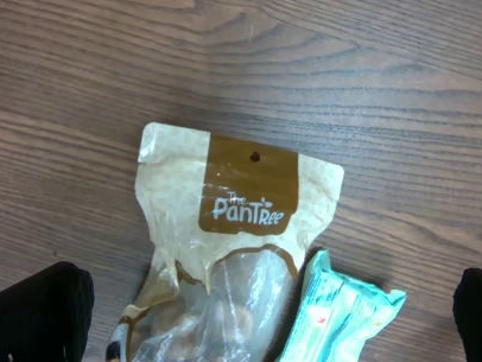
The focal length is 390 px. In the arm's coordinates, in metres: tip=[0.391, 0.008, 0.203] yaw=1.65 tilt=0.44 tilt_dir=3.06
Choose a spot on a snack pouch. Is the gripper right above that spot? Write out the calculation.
Snack pouch: pixel (238, 196)
Going straight down, the gripper lands at: (250, 196)
Gap right in the image: about -0.008 m
Gap up in the image: about 0.000 m
Image right, in the arm's axes = (cos(yaw), sin(yaw)) = (cos(1.65), sin(1.65)) = (-0.079, 0.997)
Image up, in the arm's axes = (-sin(yaw), cos(yaw)) = (-0.997, -0.079)
Move = gap right * image right + gap up * image up = -0.008 * (-0.079, 0.997) + 0.000 * (-0.997, -0.079) = (0.001, -0.008) m
Target = tip + move = (0.391, 0.008) + (0.001, -0.008) = (0.392, 0.000) m
Distance to move = sqrt(0.001^2 + (-0.008)^2) = 0.008 m
Lined up (within 0.02 m)? 0.008 < 0.02, so yes
